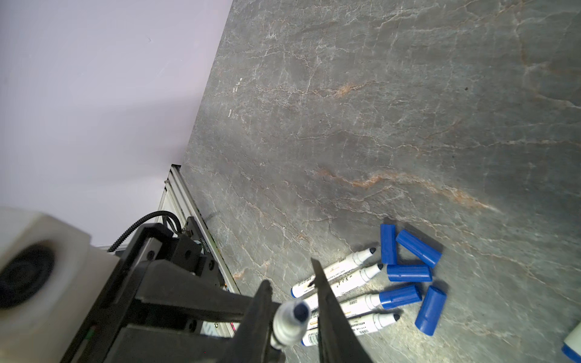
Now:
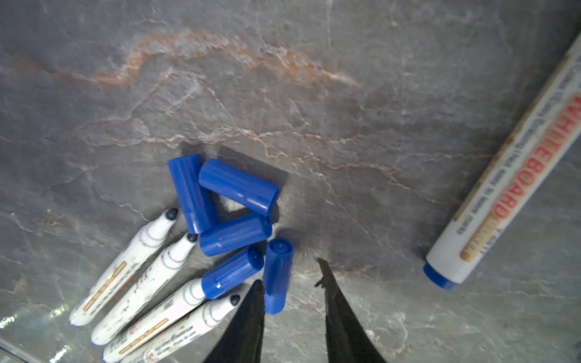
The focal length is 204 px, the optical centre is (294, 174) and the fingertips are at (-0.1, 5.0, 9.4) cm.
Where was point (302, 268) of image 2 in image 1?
[449, 314]
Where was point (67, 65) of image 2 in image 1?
[342, 175]
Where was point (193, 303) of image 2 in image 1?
[370, 308]
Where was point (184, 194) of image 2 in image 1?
[385, 242]
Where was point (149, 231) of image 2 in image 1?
[358, 255]
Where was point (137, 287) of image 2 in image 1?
[339, 284]
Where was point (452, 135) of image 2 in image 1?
[578, 256]
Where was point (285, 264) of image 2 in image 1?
[439, 306]
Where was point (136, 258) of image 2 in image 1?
[345, 267]
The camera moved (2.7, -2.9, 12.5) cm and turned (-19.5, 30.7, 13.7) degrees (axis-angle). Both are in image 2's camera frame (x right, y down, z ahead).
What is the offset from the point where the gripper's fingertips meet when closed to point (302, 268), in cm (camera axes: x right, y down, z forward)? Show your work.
Same point in image 1: (449, 314)
Lens distortion: small
With the camera's turn undone = (449, 314) rotated by (19.5, -30.7, -13.7) degrees = (322, 194)
Parallax in y = 194 − 268 = -74 px
Pixels from centre = 194 − 174 = 20 px
Depth = (focal length × move down − pixels from centre × move ahead) ÷ parallax = (204 × (-2.9) − 20 × 12.5) ÷ (-74) = (-591.6 − 250) ÷ (-74) = -841.6 ÷ (-74) = 11.4 cm
Right of the camera ≈ 0.4 cm
Down from the camera ≈ 4.9 cm
Offset = (right, down, depth) − fingertips = (0.4, 4.9, 11.4) − (-0.1, 5.0, 9.4) = (0.5, -0.1, 2.0) cm
Is that point where the fingertips would close? no
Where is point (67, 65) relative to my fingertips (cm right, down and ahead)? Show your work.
Same point in image 1: (342, 175)
Lens distortion: small
With the camera's turn undone = (342, 175) rotated by (19.5, -30.7, -13.7) degrees = (219, 102)
Parallax in x = 219 − 67 = 152 px
Pixels from centre = 219 − 294 = -75 px
Depth = (focal length × move right − pixels from centre × move ahead) ÷ parallax = (204 × 2.7 − (-75) × 12.5) ÷ 152 = (550.8 − (-937.5)) ÷ 152 = 1488.3 ÷ 152 = 9.8 cm
Right of the camera ≈ -10.9 cm
Down from the camera ≈ -4.9 cm
Offset = (right, down, depth) − fingertips = (-10.9, -4.9, 9.8) − (-0.1, 5.0, 9.4) = (-10.8, -9.9, 0.4) cm
Is that point where the fingertips would close? no
